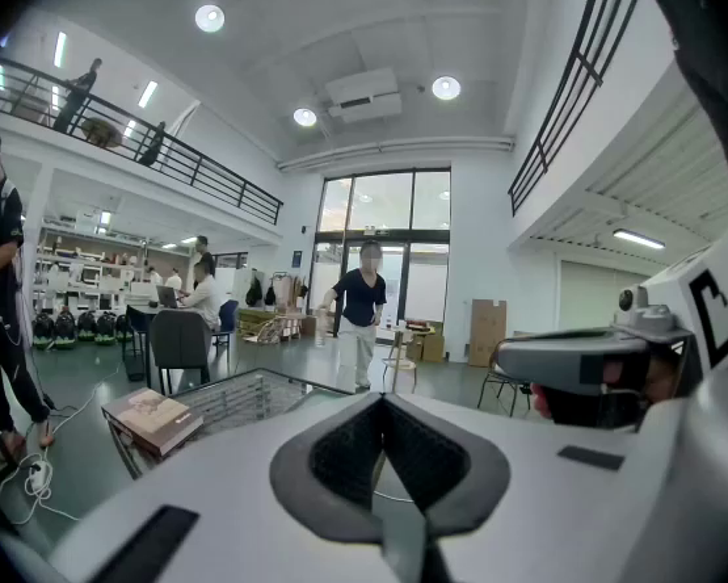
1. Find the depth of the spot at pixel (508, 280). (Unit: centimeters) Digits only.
339.9
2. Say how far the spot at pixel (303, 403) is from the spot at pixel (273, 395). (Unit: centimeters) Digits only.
11.8
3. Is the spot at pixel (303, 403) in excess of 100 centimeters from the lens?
Nope.
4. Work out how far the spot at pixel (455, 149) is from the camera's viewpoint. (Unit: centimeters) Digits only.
384.7
